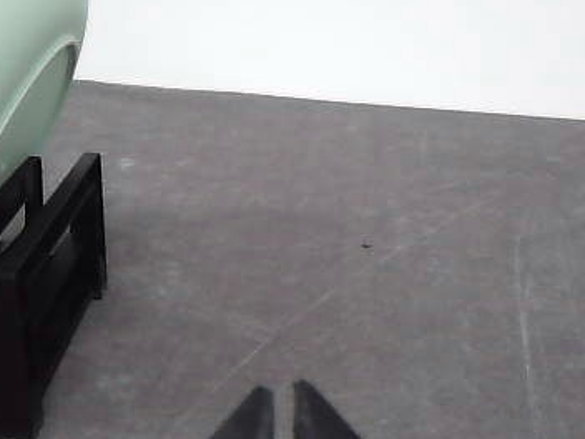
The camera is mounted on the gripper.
Q1. Estimate the camera's range to pixel (255, 133).
A1. 62.2 cm

Q2. Please determine whether pixel (532, 27) is closer to the camera than pixel (40, 336).
A2. no

Q3. How far does pixel (329, 183) lie from the point of view of this shot?
A3. 54.4 cm

Q4. How far do you reckon pixel (255, 133) is from pixel (532, 27)?
A4. 27.9 cm

Q5. I need to know which of pixel (178, 217) and pixel (200, 368) is farther from the camera.
A5. pixel (178, 217)

Q6. What's the depth of pixel (280, 88) in this frame?
A6. 71.9 cm

Q7. how far pixel (200, 368) from pixel (178, 217)
A7. 15.4 cm

Q8. How far apart, point to point, are pixel (329, 183) and pixel (40, 336)?
A8. 28.2 cm

